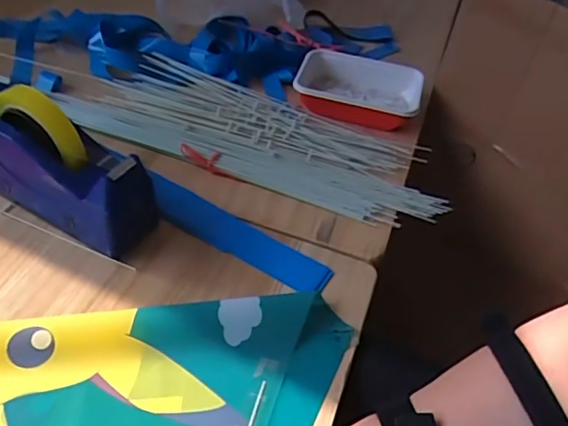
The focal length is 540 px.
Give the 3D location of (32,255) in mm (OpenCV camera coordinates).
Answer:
(-250, 42, 538)

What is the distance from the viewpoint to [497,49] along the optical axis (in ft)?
2.23

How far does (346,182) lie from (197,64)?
309 mm

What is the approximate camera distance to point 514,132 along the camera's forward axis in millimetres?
694

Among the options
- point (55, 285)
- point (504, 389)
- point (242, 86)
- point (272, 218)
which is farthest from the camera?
point (242, 86)

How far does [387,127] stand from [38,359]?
508 millimetres

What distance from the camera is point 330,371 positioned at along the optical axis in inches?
19.07

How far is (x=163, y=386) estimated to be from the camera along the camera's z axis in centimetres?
45.6

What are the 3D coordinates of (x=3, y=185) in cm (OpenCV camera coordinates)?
(-30.0, -3.0, 57.7)

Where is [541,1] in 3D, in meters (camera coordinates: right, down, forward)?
(0.296, -0.243, 0.630)

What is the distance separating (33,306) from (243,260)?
20.2 cm

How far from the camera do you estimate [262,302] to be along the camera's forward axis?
1.644 feet

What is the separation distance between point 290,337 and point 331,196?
7.48 inches

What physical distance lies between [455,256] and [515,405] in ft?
1.71

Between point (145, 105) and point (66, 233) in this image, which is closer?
point (66, 233)

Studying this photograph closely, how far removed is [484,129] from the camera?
734 mm

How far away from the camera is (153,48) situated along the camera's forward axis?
0.81 meters

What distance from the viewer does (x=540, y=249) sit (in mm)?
754

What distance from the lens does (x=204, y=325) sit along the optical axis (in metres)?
0.49

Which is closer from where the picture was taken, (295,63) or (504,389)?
(504,389)

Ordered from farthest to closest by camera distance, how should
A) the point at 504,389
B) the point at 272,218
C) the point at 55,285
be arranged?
the point at 272,218
the point at 55,285
the point at 504,389

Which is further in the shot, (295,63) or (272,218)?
(295,63)

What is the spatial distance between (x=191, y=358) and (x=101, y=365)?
2.95 inches
